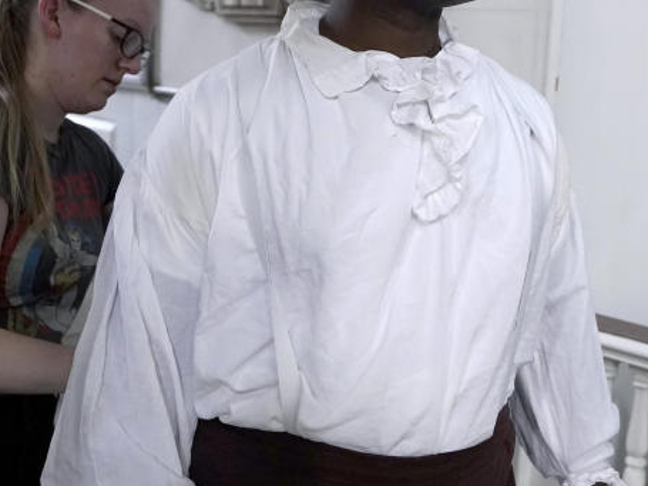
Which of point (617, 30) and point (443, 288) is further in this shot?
point (617, 30)

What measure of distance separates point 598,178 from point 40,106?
3.97 ft

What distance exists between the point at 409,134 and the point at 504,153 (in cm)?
11

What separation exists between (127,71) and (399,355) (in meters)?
0.75

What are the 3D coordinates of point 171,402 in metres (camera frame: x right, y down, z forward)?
(-0.16, 0.17, 1.09)

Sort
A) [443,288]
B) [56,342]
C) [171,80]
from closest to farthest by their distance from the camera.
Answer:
1. [443,288]
2. [56,342]
3. [171,80]

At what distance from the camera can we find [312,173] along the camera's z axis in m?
1.04

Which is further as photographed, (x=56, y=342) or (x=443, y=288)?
(x=56, y=342)

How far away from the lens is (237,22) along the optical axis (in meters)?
2.63

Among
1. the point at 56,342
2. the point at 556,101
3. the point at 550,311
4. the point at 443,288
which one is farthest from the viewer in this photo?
the point at 556,101

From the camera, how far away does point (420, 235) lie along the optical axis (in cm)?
103

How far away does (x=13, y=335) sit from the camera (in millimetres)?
1289

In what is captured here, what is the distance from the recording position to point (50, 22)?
4.81 ft

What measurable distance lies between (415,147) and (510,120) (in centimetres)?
15

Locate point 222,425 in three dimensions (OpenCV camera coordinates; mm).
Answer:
(-106, 195, 1103)

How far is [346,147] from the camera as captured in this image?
1.05m

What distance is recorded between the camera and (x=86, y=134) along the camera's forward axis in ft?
5.25

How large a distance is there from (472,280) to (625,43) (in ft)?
4.18

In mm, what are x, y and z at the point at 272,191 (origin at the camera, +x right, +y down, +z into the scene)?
(-52, -53, 1041)

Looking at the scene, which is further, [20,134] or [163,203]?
[20,134]

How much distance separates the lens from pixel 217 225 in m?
1.04

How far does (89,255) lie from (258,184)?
1.69 ft

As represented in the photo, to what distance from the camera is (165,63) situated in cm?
293
